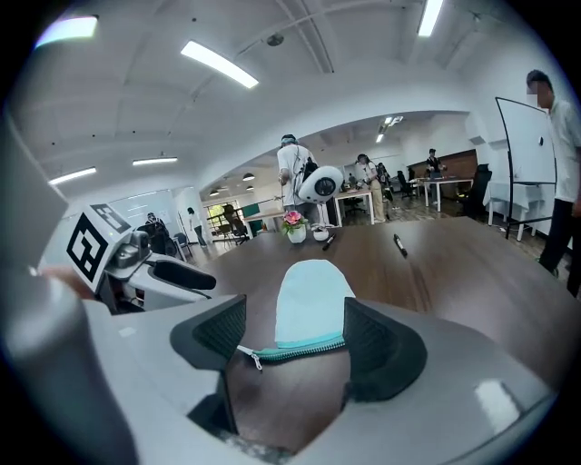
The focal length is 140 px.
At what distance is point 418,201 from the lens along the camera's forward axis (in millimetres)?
3313

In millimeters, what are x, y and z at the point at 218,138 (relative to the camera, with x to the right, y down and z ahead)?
(-2165, -2664, 3226)

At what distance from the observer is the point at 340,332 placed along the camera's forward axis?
0.529 feet

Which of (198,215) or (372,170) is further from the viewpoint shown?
(198,215)

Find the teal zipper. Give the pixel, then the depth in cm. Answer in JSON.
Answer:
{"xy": [300, 350], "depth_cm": 15.3}

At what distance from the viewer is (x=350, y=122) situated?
6.550ft

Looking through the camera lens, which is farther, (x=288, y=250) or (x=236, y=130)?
(x=236, y=130)

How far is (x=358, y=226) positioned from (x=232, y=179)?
5.344 m

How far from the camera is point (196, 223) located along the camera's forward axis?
4184 mm

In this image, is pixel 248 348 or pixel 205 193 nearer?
pixel 248 348

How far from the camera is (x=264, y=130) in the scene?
8.871 ft

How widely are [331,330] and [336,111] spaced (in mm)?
3090

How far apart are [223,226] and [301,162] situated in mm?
3072

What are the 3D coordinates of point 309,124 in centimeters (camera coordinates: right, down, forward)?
(31.3, -209.7, 230.9)

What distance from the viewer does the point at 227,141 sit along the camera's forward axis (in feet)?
10.398

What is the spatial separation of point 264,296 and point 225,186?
220.62 inches

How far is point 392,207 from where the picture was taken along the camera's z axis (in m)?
3.385

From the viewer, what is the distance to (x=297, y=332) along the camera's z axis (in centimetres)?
17.9
